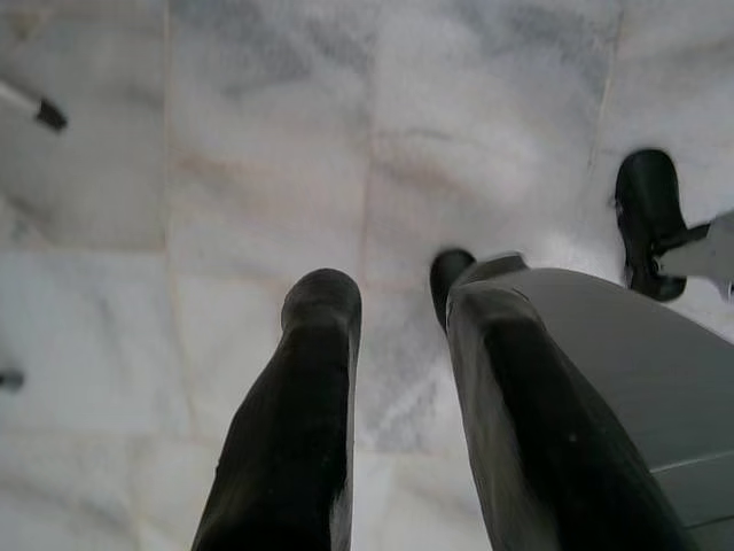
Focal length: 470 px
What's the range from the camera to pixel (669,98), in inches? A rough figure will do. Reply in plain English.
The z-distance from the camera to pixel (669,98) is 21 in.
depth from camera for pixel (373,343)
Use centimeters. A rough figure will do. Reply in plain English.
The distance from the camera to pixel (373,343) is 63 cm.
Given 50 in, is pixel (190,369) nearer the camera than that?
Yep
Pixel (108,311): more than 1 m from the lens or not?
Nope
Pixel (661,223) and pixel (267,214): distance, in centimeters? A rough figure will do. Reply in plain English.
The real-world distance between pixel (661,223) and pixel (267,214) is approximately 48 cm.
